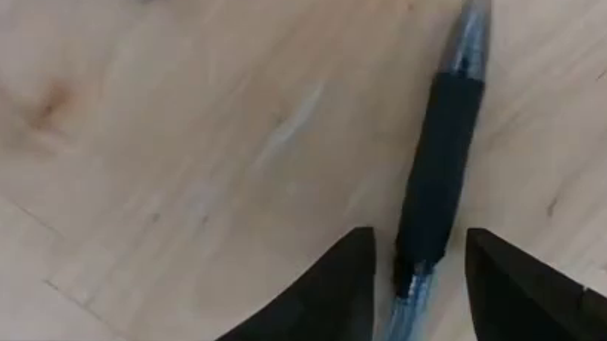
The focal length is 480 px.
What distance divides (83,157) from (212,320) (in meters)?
0.040

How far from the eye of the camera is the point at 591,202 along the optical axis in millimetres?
91

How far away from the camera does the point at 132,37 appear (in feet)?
0.272

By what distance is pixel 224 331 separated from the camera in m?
0.101

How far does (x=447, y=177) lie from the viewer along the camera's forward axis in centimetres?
8.7

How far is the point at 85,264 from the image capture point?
9.7cm

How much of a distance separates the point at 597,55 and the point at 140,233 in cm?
9.2

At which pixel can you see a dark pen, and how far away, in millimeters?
[434,162], 87 millimeters

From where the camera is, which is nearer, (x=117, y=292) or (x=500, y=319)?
(x=500, y=319)

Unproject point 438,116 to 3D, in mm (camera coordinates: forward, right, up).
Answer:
(84, 25, 10)

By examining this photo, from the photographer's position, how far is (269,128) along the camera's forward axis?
0.087m

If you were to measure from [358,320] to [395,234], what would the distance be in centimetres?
2.3

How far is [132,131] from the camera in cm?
8.8

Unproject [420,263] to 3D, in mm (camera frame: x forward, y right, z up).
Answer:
(93, 24, -19)

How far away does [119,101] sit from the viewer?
8.6 centimetres

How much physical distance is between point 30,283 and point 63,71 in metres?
0.042
